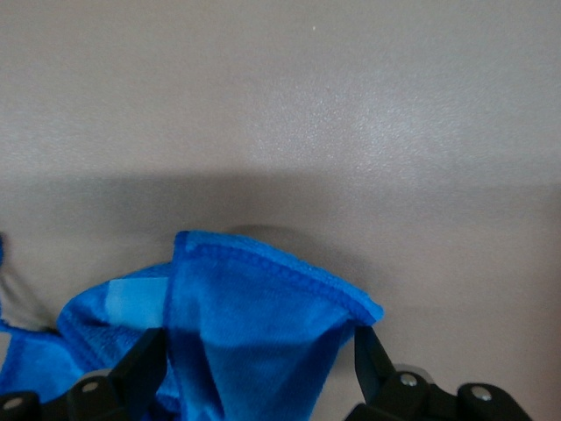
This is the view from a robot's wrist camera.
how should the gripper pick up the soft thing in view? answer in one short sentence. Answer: pinch a fold of the blue cloth between the fingers and lift it gently.
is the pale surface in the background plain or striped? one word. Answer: plain
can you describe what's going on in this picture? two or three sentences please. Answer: a crumpled blue cloth is lying on a plain greyish surface near the bottom of the view. two black gripper fingers with screws show at the bottom edge, right by the cloth. the rest of the surface is empty, with a soft shine and some shadow on it.
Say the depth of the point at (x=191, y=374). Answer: The point at (x=191, y=374) sits 143 mm from the camera.
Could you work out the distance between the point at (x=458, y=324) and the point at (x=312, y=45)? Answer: The real-world distance between the point at (x=458, y=324) and the point at (x=312, y=45) is approximately 147 mm.
